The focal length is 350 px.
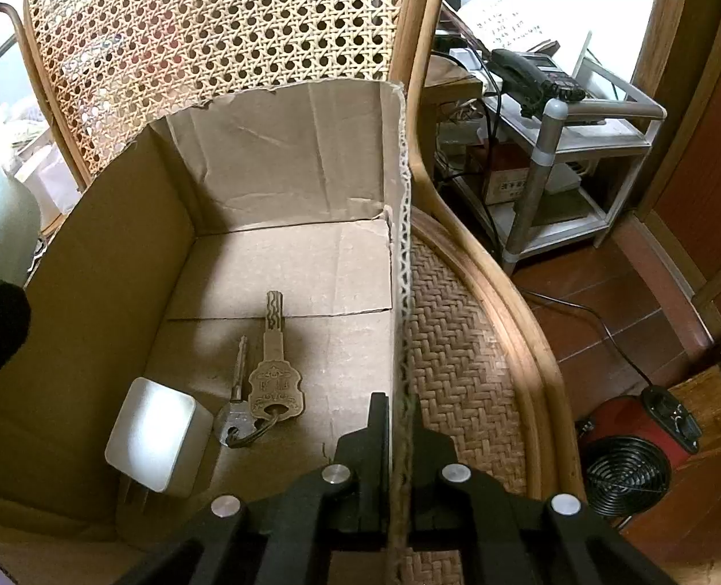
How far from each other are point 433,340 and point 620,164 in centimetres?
71.8

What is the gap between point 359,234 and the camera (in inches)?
9.20

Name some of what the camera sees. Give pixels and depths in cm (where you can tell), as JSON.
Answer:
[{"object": "rattan chair seat", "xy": [463, 346], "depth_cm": 19.4}, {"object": "white charger plug", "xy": [156, 438], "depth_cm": 14.0}, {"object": "ring", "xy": [266, 428]}, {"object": "fan heater", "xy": [635, 455], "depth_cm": 34.0}]

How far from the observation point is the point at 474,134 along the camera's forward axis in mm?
688

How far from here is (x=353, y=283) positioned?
21.3 centimetres

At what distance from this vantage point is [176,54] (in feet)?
0.689

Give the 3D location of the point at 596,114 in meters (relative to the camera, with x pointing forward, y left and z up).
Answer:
(0.393, -0.342, 0.276)

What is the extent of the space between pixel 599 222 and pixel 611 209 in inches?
1.90

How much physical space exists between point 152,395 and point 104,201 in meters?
0.106

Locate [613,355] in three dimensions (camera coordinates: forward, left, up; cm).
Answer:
(61.1, -54.1, -13.0)

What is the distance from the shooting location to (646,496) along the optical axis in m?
0.316

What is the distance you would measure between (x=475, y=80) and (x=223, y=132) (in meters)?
0.361

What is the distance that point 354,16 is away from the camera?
19.2 centimetres

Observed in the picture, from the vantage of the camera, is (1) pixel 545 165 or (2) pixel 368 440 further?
(1) pixel 545 165

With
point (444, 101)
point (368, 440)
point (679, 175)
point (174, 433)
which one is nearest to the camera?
point (368, 440)

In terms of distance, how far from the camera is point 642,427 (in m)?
0.361

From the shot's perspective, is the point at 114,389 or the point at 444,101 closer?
the point at 114,389

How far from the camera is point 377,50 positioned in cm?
20.6
